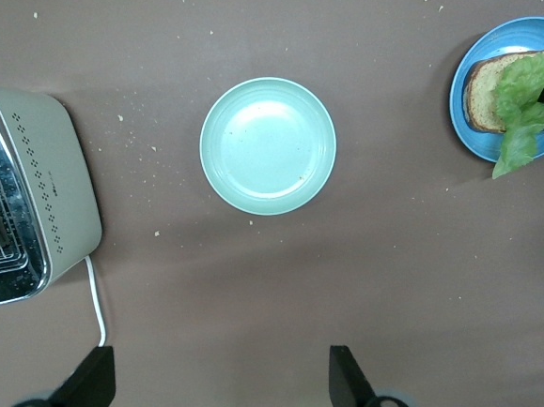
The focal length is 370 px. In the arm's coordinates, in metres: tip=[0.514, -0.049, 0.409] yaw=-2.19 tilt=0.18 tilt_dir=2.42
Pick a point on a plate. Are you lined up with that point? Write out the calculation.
Plate: at (267, 142)
Going straight down, the gripper lands at: (243, 187)
Gap right in the picture ≈ 0.036 m
Gap up in the picture ≈ 0.067 m
Picture right, in the arm's axes = (cos(yaw), sin(yaw)) = (cos(-2.19), sin(-2.19)) = (-0.580, -0.814)
Picture up, in the arm's axes = (-sin(yaw), cos(yaw)) = (0.814, -0.580)
Move = gap right * picture right + gap up * picture up = 0.036 * (-0.580, -0.814) + 0.067 * (0.814, -0.580) = (0.034, -0.068) m
Target = tip + move = (0.514, -0.049) + (0.034, -0.068) = (0.548, -0.117) m
Length of the move = sqrt(0.034^2 + (-0.068)^2) = 0.076 m
Lined up (within 0.02 m)? 0.076 >= 0.02, so no
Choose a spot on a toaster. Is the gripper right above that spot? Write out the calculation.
Toaster: at (21, 214)
Going straight down, the gripper lands at: (243, 187)
Gap right in the picture ≈ -0.238 m
Gap up in the picture ≈ 0.006 m (measured in the arm's xy plane; from this camera angle, the point appears below the landing spot)
Picture right, in the arm's axes = (cos(yaw), sin(yaw)) = (cos(-2.19), sin(-2.19)) = (-0.580, -0.814)
Picture up, in the arm's axes = (-sin(yaw), cos(yaw)) = (0.814, -0.580)
Move = gap right * picture right + gap up * picture up = -0.238 * (-0.580, -0.814) + 0.006 * (0.814, -0.580) = (0.143, 0.190) m
Target = tip + move = (0.514, -0.049) + (0.143, 0.190) = (0.657, 0.141) m
Length of the move = sqrt(0.143^2 + 0.190^2) = 0.238 m
Lined up (within 0.02 m)? 0.238 >= 0.02, so no
